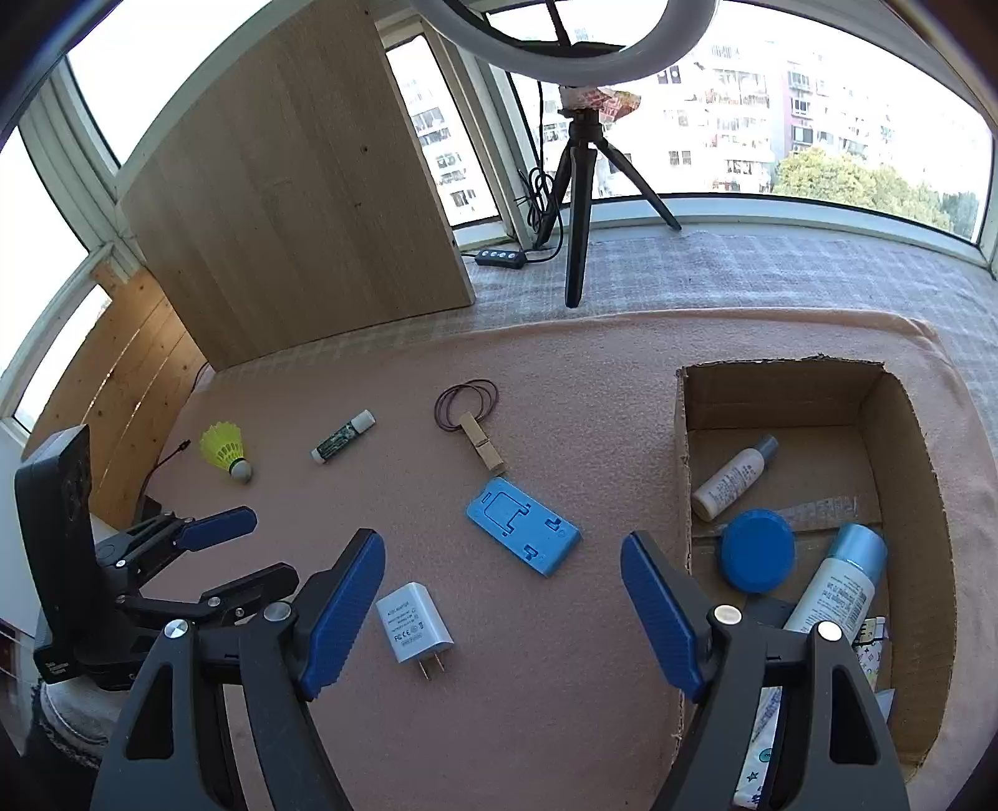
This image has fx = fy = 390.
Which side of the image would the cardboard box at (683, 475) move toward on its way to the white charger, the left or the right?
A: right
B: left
B: left
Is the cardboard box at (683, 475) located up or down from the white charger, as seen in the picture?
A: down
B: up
B: up
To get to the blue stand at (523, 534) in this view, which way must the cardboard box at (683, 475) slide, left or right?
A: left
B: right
A: left
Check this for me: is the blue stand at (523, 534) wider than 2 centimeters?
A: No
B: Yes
B: Yes
